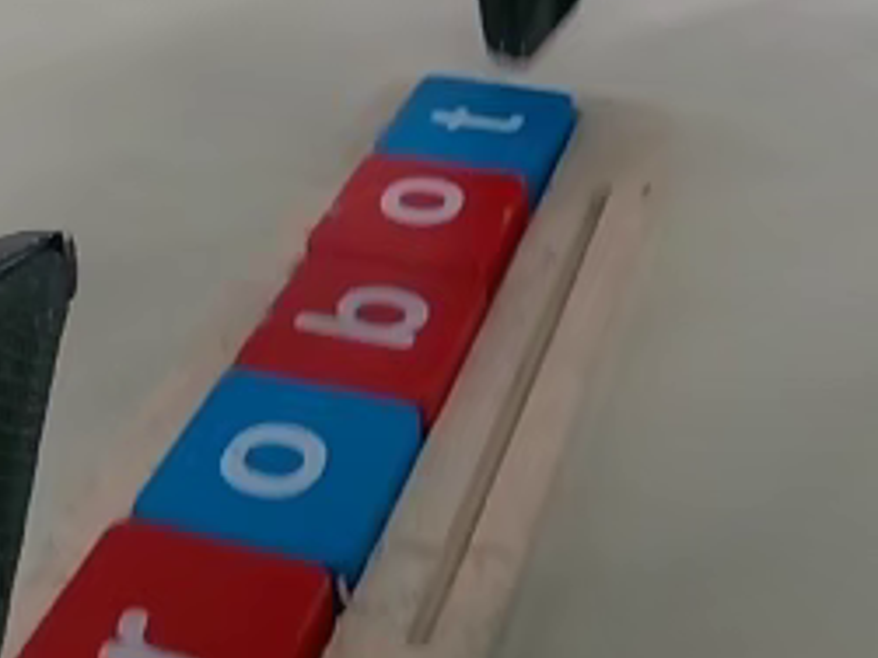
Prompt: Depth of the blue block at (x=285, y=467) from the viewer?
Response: 19.6 cm

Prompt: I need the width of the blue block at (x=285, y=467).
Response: 3.3 cm

